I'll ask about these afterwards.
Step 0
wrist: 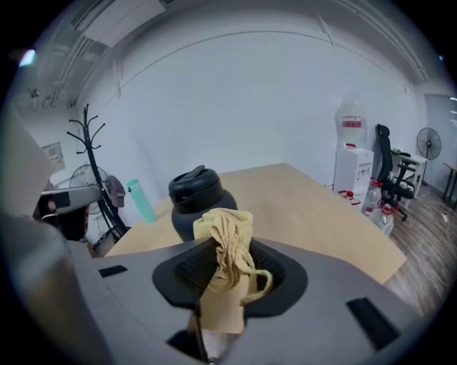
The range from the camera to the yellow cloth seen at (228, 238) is 93 mm.
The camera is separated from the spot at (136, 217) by 1384 mm.
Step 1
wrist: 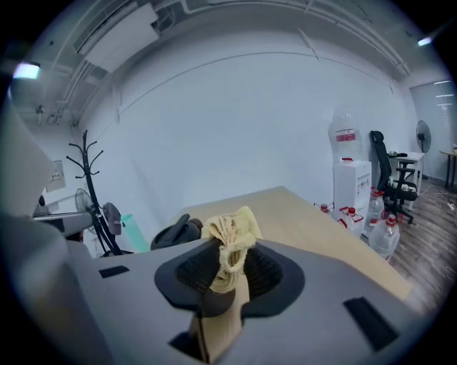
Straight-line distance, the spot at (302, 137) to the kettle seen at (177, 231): 1229 mm.
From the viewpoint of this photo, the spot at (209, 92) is 928 mm away.
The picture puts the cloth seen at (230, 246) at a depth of 88 mm.
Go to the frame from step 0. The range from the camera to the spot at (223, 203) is 185 mm.
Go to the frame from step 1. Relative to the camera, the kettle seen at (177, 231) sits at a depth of 179 mm.
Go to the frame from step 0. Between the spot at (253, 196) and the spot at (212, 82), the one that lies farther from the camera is the spot at (212, 82).
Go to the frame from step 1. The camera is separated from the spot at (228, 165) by 1058 mm.
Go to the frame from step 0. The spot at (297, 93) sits 773 mm from the camera.
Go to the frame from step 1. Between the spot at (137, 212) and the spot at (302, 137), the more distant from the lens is the spot at (137, 212).
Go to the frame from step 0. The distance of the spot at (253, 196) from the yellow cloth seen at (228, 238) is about 460 mm.
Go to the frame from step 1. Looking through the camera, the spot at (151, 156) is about 1109 mm away.
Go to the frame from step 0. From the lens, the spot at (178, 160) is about 1136 mm away.
